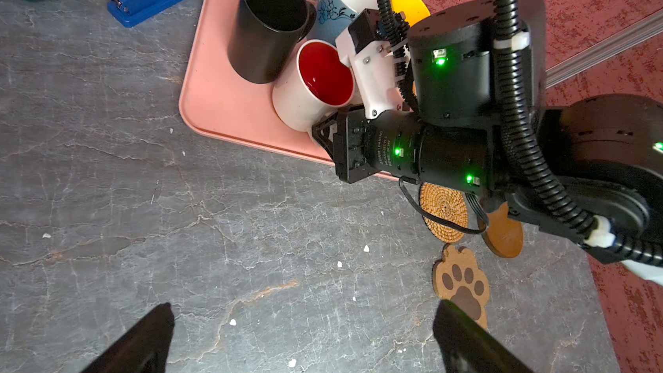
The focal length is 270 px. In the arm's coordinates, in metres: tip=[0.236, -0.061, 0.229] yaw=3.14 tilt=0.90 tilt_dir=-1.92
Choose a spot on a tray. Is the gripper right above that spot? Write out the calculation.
Tray: at (223, 106)
Where the gripper would land: (219, 289)
Gap right in the image ≈ -0.016 m
Gap up in the image ≈ 0.203 m
Image right, in the arm's axes = (cos(yaw), sin(yaw)) = (cos(3.14), sin(3.14)) = (-1.000, 0.002)
Image up, in the arm's axes = (-sin(yaw), cos(yaw)) = (-0.002, -1.000)
Move = gap right × image right + gap up × image up = -0.016 × (-1.000, 0.002) + 0.203 × (-0.002, -1.000) = (0.016, -0.203) m
Target = tip + move = (0.236, -0.061) + (0.016, -0.203) = (0.252, -0.264) m
Distance to move = √(0.016² + (-0.203)²) = 0.204 m
Lined up (within 0.02 m)? 0.204 ≥ 0.02, so no
